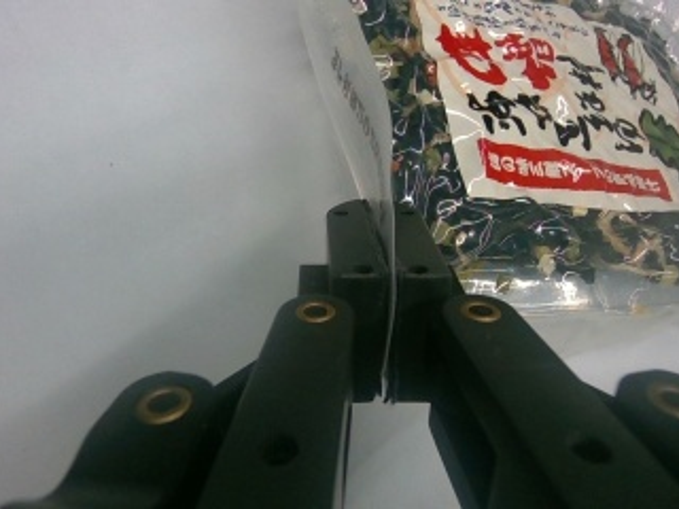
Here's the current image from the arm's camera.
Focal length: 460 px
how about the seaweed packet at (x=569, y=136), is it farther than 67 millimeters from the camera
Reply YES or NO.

YES

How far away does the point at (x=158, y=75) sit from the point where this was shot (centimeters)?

13.0 centimeters

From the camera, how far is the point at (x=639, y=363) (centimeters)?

14.1 centimeters

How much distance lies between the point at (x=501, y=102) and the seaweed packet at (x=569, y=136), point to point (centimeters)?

2.7 centimeters

